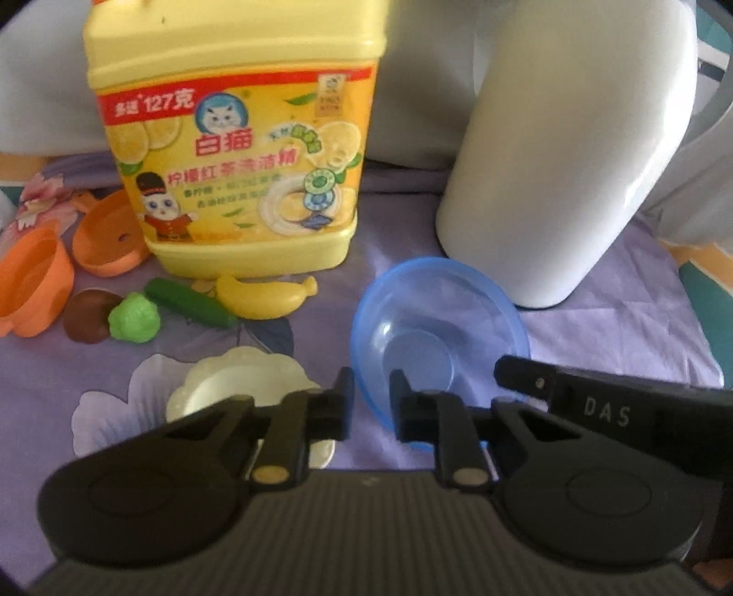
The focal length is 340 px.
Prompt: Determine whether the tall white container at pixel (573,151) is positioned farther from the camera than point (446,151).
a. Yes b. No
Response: b.

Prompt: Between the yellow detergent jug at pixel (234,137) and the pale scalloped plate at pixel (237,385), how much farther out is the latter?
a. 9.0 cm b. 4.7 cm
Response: b.

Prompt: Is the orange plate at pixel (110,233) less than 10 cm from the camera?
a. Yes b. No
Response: b.

